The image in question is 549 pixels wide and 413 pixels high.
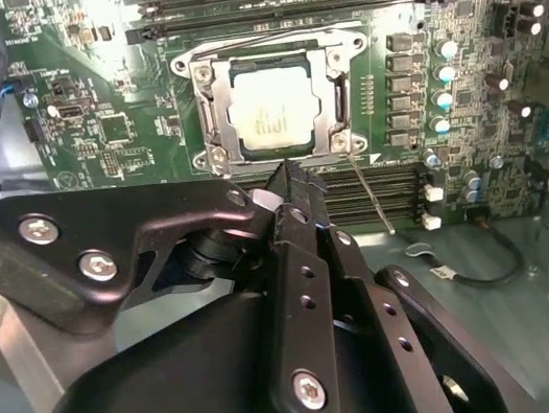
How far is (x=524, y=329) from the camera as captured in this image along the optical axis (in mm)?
197

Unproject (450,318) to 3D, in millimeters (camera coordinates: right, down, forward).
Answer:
(46, 29, 108)

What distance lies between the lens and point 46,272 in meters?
0.06

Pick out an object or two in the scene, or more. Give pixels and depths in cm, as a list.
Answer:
- cpu cover (336, 91): 22.3 cm

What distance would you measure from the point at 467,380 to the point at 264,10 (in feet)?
0.60

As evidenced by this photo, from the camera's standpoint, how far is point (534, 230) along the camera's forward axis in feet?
0.80

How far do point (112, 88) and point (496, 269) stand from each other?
23.4 cm

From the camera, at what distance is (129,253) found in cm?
7.5

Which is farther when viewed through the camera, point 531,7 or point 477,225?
point 477,225

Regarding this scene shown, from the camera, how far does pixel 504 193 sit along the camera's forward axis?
0.852 feet

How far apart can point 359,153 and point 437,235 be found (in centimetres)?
7.7

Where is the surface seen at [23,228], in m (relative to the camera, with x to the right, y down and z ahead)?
(-0.042, 0.004, 0.068)

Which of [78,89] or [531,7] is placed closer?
[531,7]

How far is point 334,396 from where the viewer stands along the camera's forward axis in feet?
0.21

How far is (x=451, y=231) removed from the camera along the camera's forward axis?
266mm

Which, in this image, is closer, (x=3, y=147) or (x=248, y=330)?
(x=248, y=330)

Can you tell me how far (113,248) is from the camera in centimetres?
7.4

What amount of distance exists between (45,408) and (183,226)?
4.4 centimetres
